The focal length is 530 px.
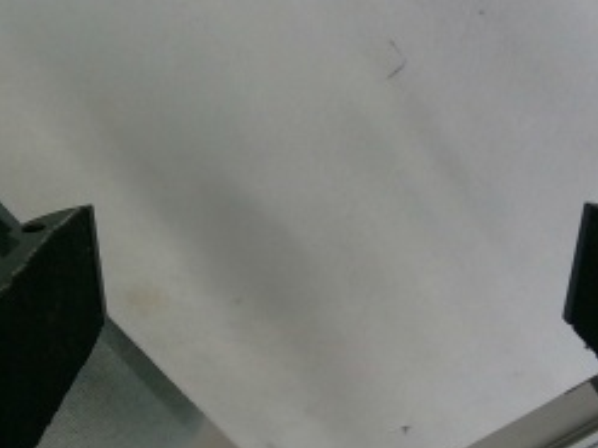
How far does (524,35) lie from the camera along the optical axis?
0.397 feet

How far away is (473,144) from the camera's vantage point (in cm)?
12.8

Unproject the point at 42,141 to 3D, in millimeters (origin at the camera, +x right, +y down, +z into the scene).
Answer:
(-61, -20, 122)

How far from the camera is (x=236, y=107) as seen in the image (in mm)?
122

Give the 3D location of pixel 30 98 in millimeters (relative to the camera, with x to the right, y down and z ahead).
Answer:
(-63, -29, 119)

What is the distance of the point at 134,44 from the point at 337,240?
0.221 ft

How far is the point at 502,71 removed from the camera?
12.3cm

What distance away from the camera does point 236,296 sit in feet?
0.449

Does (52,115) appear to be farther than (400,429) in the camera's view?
No

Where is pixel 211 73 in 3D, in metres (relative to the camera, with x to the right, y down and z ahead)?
(-0.020, -0.035, 0.119)

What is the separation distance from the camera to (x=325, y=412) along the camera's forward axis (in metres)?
0.150

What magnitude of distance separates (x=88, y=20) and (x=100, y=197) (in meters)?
0.041

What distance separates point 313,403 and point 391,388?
0.86 inches

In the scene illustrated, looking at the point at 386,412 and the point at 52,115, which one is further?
the point at 386,412

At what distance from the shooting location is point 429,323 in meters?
0.143

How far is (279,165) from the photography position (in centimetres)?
12.7

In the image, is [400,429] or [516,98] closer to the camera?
[516,98]

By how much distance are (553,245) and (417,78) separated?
0.185ft

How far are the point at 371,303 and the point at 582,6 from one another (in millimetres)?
86

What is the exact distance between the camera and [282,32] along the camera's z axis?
11.8 centimetres
